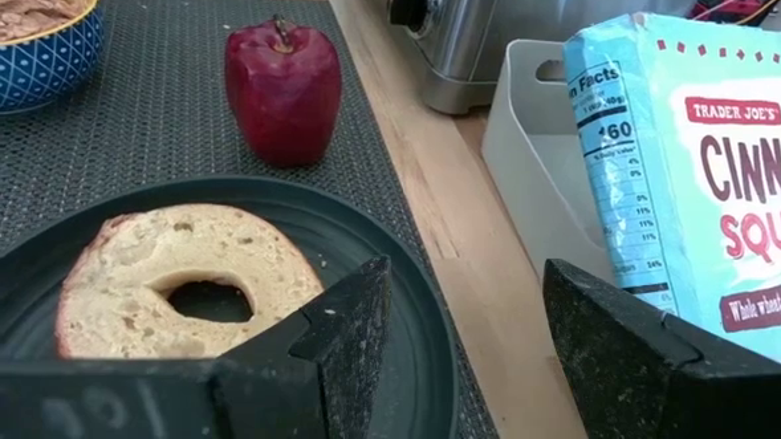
**Question:** Were the red apple at 281,59 dragged directly away from the gripper, would it drift right or left in this view?
[1] left
[2] right
**Answer:** 1

**Question:** Suppose the robot wants the bagel at 166,247 dead centre in its view. Should it rotate the camera right or left?
[1] right
[2] left
**Answer:** 2

